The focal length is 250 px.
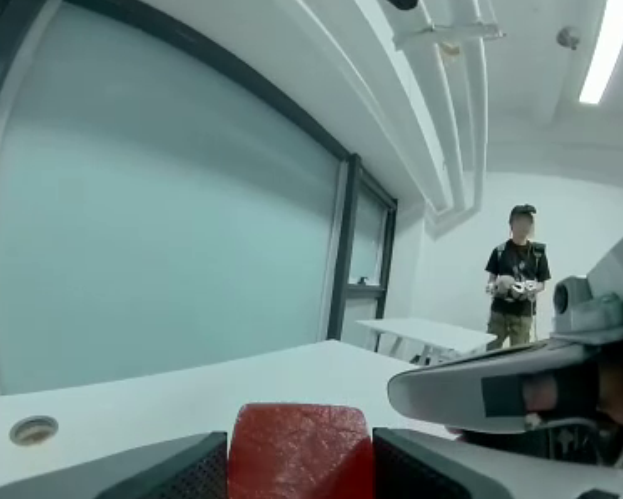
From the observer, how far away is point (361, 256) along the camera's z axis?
1.961 meters

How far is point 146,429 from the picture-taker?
0.229 m

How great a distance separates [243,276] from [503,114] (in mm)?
3623

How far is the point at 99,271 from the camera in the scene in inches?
23.00

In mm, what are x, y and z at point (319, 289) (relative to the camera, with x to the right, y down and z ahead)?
(51, 240, 1517)

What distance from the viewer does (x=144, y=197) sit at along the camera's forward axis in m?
0.702

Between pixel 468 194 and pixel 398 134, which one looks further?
pixel 468 194

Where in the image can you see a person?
(518,276)

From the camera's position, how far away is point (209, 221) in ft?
2.945

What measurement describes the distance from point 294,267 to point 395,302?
1.286 m

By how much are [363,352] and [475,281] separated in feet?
8.378

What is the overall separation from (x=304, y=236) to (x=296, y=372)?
3.066 ft

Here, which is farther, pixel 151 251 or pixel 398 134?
pixel 398 134

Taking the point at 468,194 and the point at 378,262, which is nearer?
the point at 378,262

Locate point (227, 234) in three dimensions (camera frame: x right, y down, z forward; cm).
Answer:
(-32.1, -6.6, 96.7)

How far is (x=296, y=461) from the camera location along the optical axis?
0.070 meters

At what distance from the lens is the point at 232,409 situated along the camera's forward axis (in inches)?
12.59

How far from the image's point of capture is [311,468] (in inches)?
2.70
